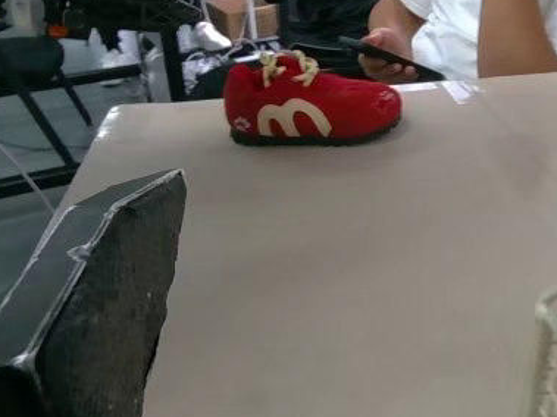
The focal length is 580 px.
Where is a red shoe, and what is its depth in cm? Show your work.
Position in the image: (282, 102)
Edge pixels: (224, 98), (400, 98)
Span in the image = 400 - 224 = 176 px
Physical span: about 15.5 cm
Distance = focal length * physical span / span in the image = 580 * 15.5 / 176 = 51.1 cm
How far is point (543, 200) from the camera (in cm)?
40.4
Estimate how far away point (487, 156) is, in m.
0.462
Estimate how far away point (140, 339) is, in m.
0.079
